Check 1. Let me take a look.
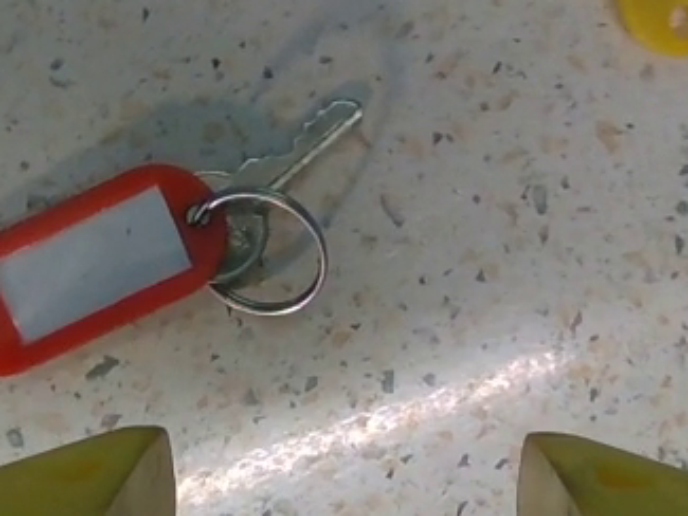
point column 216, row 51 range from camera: 13.1 centimetres
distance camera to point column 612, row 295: 15.1 centimetres
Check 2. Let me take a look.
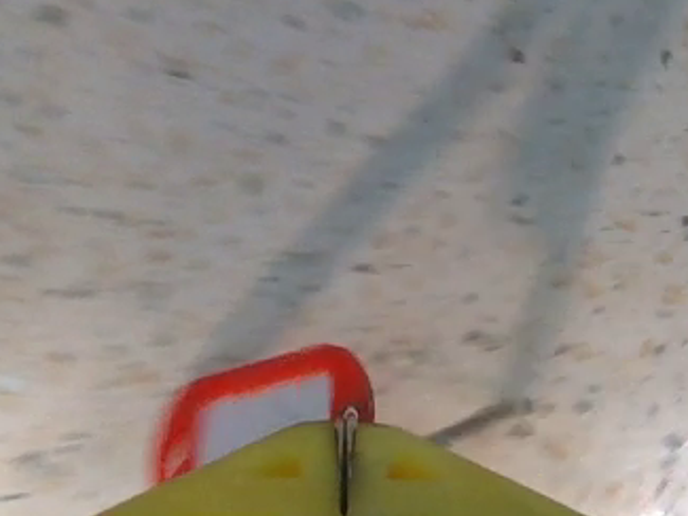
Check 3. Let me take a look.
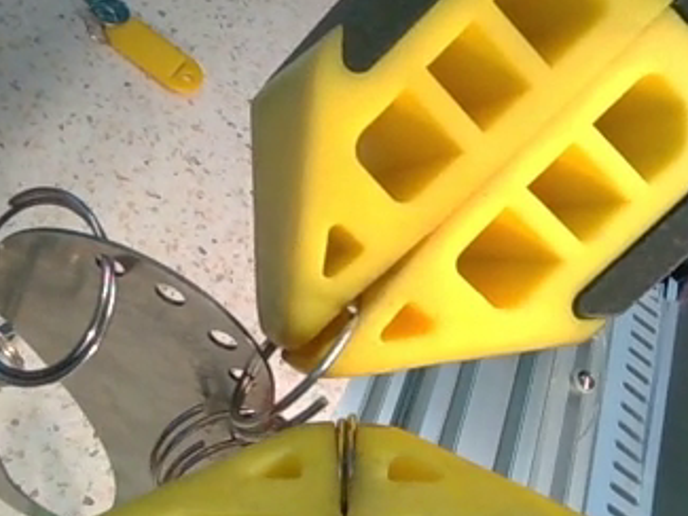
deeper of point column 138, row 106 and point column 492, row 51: point column 138, row 106
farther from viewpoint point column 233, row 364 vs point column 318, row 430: point column 233, row 364
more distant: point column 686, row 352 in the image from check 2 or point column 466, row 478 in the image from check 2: point column 686, row 352 in the image from check 2
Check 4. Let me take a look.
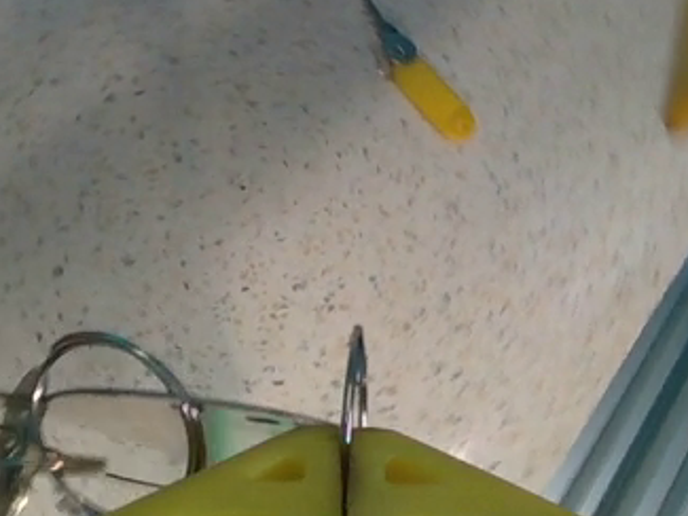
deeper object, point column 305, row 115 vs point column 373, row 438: point column 305, row 115
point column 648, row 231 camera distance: 40.2 centimetres
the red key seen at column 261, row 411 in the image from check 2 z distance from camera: 13.0 centimetres
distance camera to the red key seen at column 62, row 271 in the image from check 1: 13.2 centimetres
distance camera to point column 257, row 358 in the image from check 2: 13.5 centimetres
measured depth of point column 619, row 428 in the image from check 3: 41.3 centimetres
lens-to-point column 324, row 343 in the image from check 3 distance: 10.2 centimetres
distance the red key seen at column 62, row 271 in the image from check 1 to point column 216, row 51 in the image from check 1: 4.3 centimetres
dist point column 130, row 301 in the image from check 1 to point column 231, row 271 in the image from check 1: 1.7 centimetres
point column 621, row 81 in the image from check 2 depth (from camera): 12.3 centimetres
